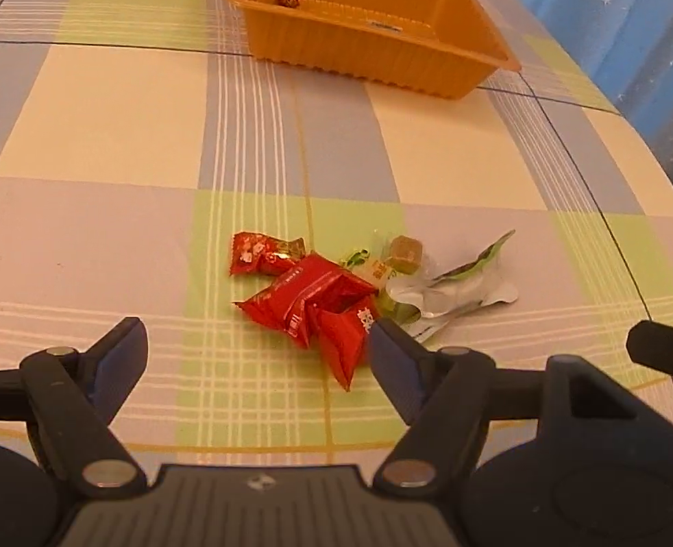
How far is the spot at 49,493 away from the orange tray at 410,57? In centimeters, please. Return JSON.

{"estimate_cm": 43.2}

which one is more distant the spot at 539,104 or the silver-green wrapper at 462,286
Return JSON.

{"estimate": "spot at 539,104"}

Looking at this photo, what's the depth of the brown candy at 405,250? In centimeters, please. Return JSON.

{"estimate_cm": 33.0}

depth from camera for the spot at 236,377
In centimeters, please. Return JSON.

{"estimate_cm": 26.0}

What's the length of the vector from the brown candy at 405,250 to the spot at 480,40? In centimeters, please. Return JSON.

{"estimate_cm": 27.7}

How far into the scene is the orange tray at 410,57, counting from the camera? In centimeters, please. Return JSON.

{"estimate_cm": 41.5}

Measure how far the spot at 651,258 and the silver-green wrapper at 462,286 are from each other. In centimeters, please. Return JSON.

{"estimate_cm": 25.0}

